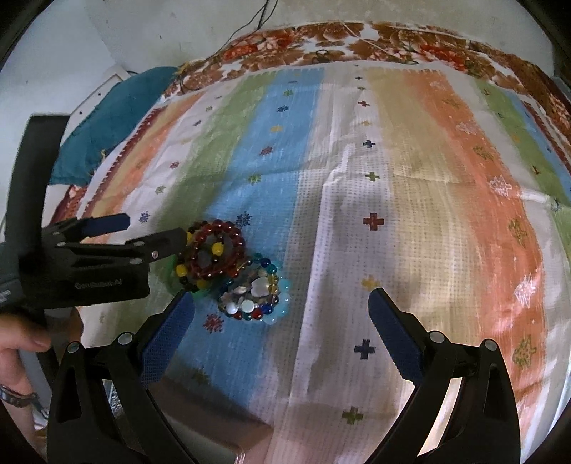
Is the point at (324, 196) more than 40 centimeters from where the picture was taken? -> no
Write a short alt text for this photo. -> Colourful beaded jewellery lies on a striped, patterned cloth in front of a black gripper.
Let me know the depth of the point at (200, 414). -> 14.5 centimeters
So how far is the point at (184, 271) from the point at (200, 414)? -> 15.6 centimeters
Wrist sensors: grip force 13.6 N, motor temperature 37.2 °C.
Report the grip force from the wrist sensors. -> 13.6 N
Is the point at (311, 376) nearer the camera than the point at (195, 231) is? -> yes
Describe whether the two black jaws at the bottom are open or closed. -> The two black jaws are open, with a wide gap between them.
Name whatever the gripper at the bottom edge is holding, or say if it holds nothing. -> Nothing
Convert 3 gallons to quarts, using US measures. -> Three US gallons is 12 quarts.
